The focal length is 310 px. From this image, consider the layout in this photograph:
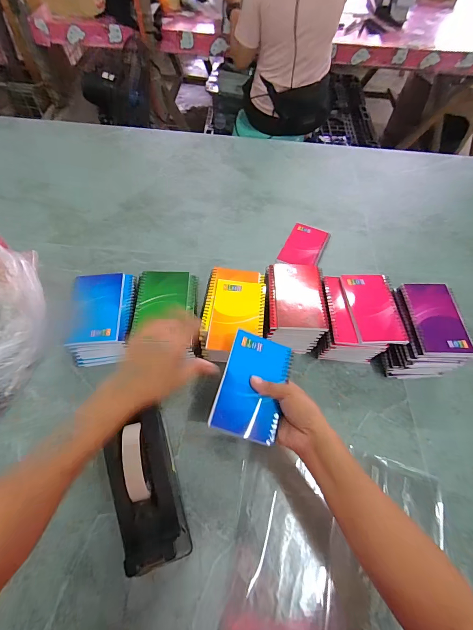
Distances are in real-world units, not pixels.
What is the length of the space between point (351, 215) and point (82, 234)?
641 mm

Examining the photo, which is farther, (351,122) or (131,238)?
(351,122)

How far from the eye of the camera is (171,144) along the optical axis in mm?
926

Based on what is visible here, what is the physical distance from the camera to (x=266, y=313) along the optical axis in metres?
0.509

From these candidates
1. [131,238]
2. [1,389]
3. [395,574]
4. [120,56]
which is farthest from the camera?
[120,56]

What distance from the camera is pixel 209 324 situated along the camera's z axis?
48.1cm

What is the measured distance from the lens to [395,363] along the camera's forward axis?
52.1 cm

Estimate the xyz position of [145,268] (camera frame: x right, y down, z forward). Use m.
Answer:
(-0.190, -0.097, 0.654)

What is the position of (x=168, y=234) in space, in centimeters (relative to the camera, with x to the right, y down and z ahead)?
(-15.7, -18.7, 72.2)

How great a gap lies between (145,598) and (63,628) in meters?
0.096

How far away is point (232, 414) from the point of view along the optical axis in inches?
15.55

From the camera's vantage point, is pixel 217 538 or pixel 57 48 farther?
pixel 57 48

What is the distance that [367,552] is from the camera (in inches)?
12.35

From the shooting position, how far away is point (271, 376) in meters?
0.417

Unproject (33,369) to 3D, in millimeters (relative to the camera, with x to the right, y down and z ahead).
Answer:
(-341, 92, 524)

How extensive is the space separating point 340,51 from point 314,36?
1.543ft

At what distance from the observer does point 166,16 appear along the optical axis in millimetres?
1548

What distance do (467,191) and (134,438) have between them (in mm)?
1096

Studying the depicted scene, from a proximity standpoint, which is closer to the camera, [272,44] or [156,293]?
[156,293]

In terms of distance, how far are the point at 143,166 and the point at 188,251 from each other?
0.356m

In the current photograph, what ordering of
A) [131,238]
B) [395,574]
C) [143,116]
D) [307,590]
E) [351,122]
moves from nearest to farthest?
1. [395,574]
2. [307,590]
3. [131,238]
4. [143,116]
5. [351,122]

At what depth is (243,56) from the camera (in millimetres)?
1282

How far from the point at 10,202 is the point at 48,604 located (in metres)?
0.777
